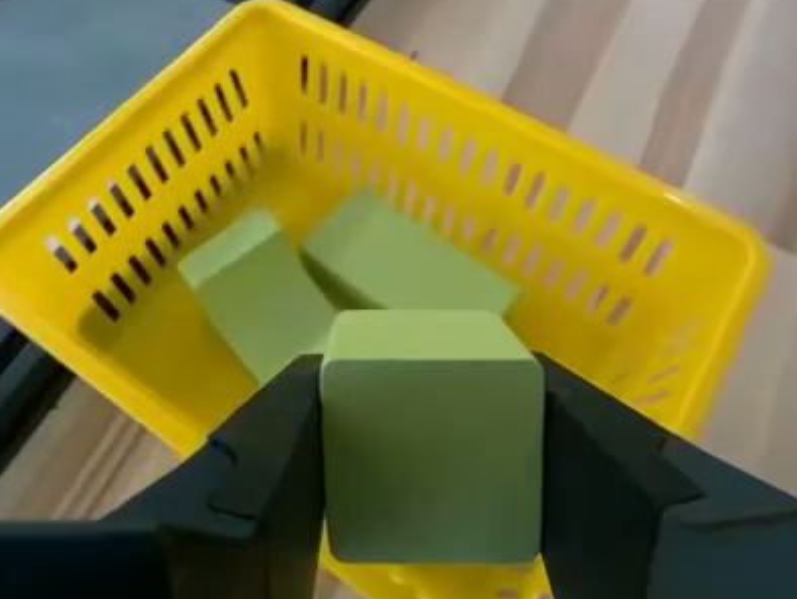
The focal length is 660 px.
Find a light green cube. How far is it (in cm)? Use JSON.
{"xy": [268, 308], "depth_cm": 18.4}
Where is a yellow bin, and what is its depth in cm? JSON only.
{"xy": [290, 118], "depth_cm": 21.5}
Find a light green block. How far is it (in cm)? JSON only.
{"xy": [429, 373], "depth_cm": 8.6}
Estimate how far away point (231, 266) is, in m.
0.182
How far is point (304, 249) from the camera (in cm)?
19.1
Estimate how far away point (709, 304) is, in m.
0.156
